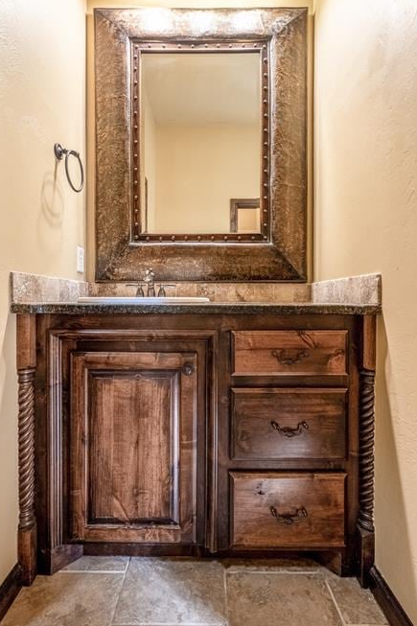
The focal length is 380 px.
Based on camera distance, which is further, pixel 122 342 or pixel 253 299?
pixel 253 299

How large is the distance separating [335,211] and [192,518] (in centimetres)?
124

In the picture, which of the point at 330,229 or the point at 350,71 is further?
the point at 330,229

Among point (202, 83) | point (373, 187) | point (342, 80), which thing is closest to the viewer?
point (373, 187)

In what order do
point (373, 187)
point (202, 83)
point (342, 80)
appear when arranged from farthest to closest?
point (202, 83) → point (342, 80) → point (373, 187)

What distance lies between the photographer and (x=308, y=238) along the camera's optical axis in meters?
1.81

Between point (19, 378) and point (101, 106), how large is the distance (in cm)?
131

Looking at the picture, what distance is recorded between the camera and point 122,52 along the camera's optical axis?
1737 mm

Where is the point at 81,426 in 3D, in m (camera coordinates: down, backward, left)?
(0.36, -1.21, 0.40)

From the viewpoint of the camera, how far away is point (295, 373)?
119 centimetres

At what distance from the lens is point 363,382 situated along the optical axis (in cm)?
119

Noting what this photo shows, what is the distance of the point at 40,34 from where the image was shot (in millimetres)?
1277

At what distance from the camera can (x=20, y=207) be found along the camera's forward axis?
3.85ft

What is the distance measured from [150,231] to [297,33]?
1145 millimetres

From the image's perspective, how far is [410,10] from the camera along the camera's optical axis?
945 mm

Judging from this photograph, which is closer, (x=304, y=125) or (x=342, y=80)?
(x=342, y=80)

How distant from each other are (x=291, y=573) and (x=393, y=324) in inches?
33.2

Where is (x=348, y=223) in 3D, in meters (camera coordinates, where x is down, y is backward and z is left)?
(-0.33, -1.39, -0.51)

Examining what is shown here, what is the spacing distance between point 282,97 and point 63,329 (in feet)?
4.72

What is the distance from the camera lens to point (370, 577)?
1.17 meters

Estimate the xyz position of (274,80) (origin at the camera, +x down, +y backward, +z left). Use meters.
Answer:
(-1.08, -1.74, -0.31)

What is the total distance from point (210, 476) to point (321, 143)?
1.45m

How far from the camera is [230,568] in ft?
4.08
